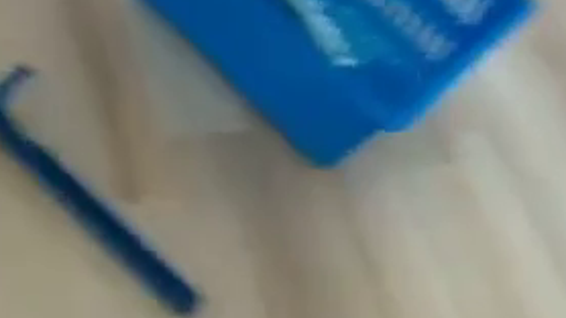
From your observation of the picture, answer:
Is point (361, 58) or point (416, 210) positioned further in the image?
point (361, 58)

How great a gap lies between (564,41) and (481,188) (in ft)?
0.414

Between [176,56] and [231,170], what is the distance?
5.9cm

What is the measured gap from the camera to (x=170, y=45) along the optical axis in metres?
0.295

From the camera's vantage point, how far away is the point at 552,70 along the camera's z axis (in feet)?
1.224

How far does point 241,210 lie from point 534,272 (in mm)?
134

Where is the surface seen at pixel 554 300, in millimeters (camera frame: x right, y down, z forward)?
(117, 62, 291)

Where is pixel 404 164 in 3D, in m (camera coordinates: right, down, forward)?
(0.053, 0.003, 0.304)

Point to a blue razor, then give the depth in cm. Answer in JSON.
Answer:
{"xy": [70, 202], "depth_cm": 23.5}

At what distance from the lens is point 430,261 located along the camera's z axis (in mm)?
281

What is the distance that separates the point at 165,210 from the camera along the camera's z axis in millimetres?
251

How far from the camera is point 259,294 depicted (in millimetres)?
246

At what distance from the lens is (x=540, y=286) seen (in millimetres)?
293

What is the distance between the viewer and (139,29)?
29.4 centimetres

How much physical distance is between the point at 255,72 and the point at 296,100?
0.022m

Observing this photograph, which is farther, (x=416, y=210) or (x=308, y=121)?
(x=416, y=210)

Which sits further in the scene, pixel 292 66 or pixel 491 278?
pixel 491 278

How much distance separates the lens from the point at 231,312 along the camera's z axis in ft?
0.780
